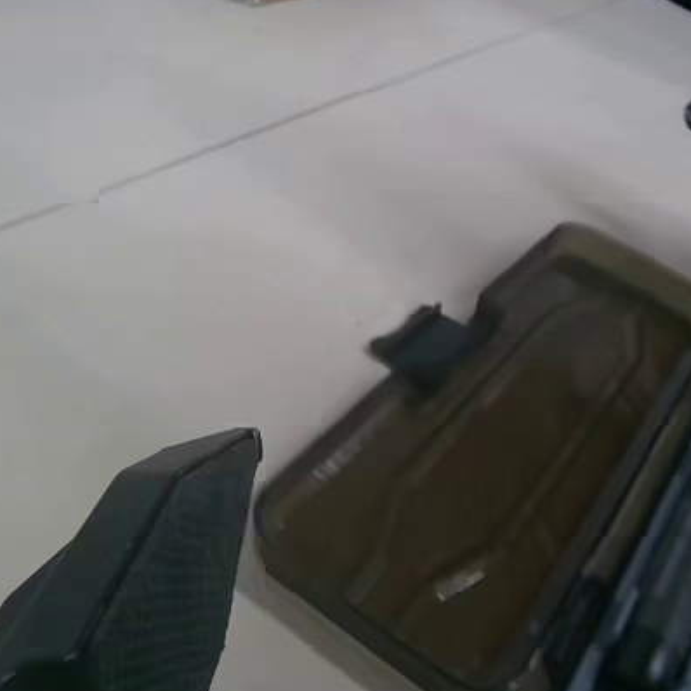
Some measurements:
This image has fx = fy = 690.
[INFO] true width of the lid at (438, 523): 4.1 inches
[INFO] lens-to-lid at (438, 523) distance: 7.4 inches
